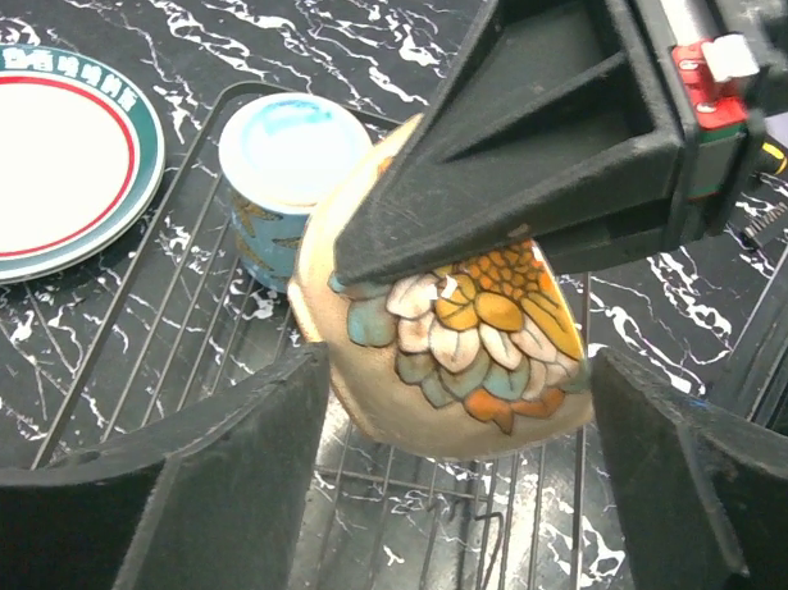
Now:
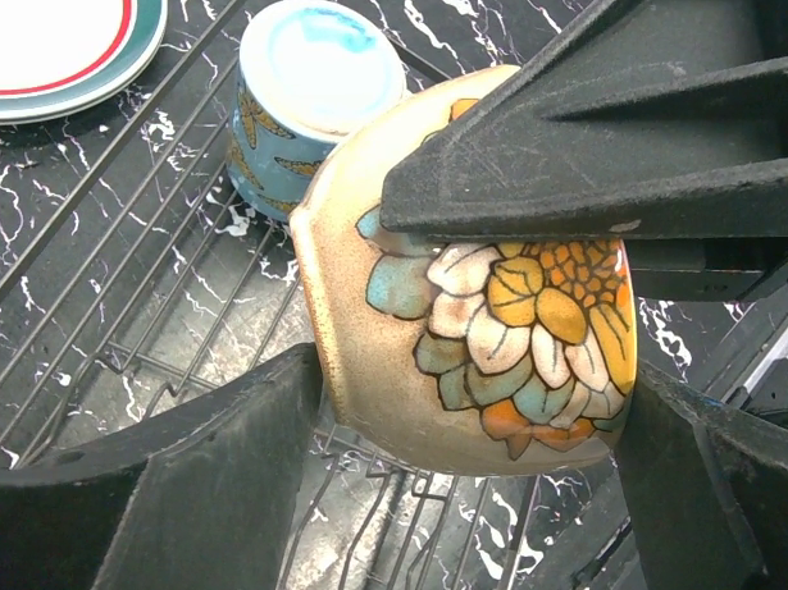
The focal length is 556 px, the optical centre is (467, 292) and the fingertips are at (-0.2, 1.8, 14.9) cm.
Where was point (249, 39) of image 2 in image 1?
[225, 143]
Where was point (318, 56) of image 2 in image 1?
[286, 142]
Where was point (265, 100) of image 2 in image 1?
[249, 193]
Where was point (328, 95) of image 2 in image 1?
[302, 173]
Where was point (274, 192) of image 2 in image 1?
[283, 270]
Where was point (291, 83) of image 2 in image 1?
[269, 171]
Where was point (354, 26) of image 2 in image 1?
[312, 107]
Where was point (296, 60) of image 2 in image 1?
[269, 151]
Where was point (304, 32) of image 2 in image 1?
[266, 127]
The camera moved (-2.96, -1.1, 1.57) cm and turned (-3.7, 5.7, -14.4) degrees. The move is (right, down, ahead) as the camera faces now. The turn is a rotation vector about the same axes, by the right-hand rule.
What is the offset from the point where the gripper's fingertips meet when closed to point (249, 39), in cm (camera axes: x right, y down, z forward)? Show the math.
In image 1: (225, 143)
Lens distortion: small
Without the rotation = (225, 143) rotated by (3.7, -5.7, 14.4) degrees = (203, 29)
Parallax in x = 203 − 249 = -46 px
Pixels from centre = 203 − 467 = -264 px
Depth = (focal length × move right − pixels from centre × move ahead) / parallax = (556 × (-2.96) − (-264) × 1.57) / (-46) = (-1645.76 − (-414.48)) / (-46) = -1231.28 / (-46) = 26.8 cm
Right of the camera ≈ -10.6 cm
Down from the camera ≈ -12.3 cm
From the fingertips = (right, down, depth) − fingertips = (-10.6, -12.3, 26.8) − (-0.2, 1.8, 14.9) = (-10.4, -14.1, 11.9) cm
Between the fingers? no
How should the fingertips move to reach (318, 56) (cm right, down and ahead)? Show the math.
In image 1: (286, 142)
Lens distortion: small
Without the rotation = (286, 142) rotated by (3.7, -5.7, 14.4) degrees = (269, 47)
Parallax in x = 269 − 318 = -49 px
Pixels from centre = 269 − 467 = -198 px
Depth = (focal length × move right − pixels from centre × move ahead) / parallax = (556 × (-2.96) − (-198) × 1.57) / (-49) = (-1645.76 − (-310.86)) / (-49) = -1334.9 / (-49) = 27.2 cm
Right of the camera = (x − centre x) × depth / focal length = (318 − 467) × 27.2 / 556 = -7.3 cm
Down from the camera = (y − centre y) × depth / focal length = (56 − 292) × 27.2 / 556 = -11.5 cm
From the fingertips = (right, down, depth) − fingertips = (-7.3, -11.5, 27.2) − (-0.2, 1.8, 14.9) = (-7.1, -13.3, 12.3) cm
Between the fingers? no
